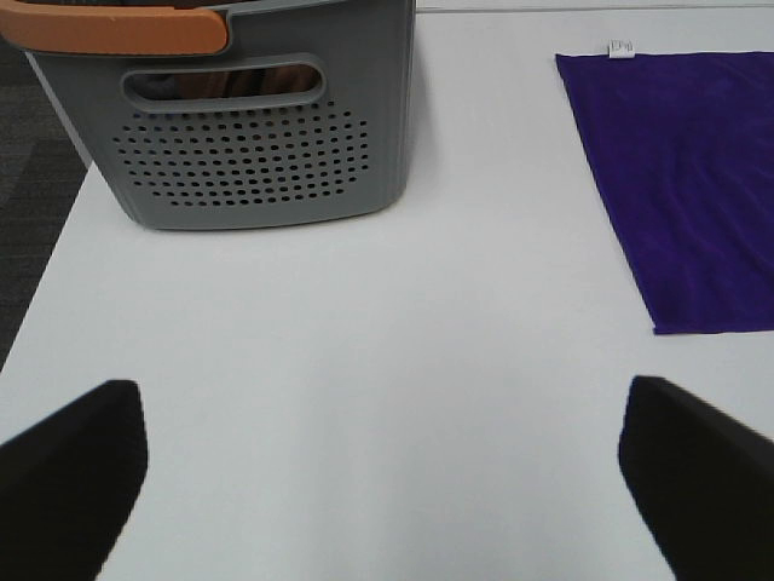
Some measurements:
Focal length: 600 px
To aim the arm at the orange handle, jog it 183mm left and 77mm up.
Counting only the direction the gripper points, the orange handle is ahead of the jaw tips by 249mm.
The left/right gap between the gripper fingers and the grey basket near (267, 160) measures 77mm left.
The distance between the camera and the grey basket comes out to 414mm.
